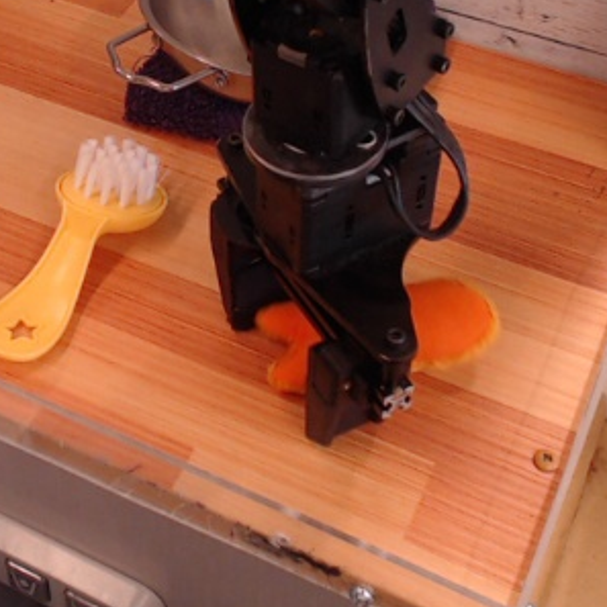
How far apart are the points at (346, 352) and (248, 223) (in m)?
0.063
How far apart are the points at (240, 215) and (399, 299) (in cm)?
6.8
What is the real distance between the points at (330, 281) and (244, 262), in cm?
5.5
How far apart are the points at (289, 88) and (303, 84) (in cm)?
0.6
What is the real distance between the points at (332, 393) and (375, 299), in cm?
3.1
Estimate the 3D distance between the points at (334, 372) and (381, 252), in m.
0.039
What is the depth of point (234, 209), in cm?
40.5
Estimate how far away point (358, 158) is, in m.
0.333
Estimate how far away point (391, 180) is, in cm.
35.2
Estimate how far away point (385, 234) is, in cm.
36.7
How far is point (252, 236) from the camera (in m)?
0.405
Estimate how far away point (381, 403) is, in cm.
35.5
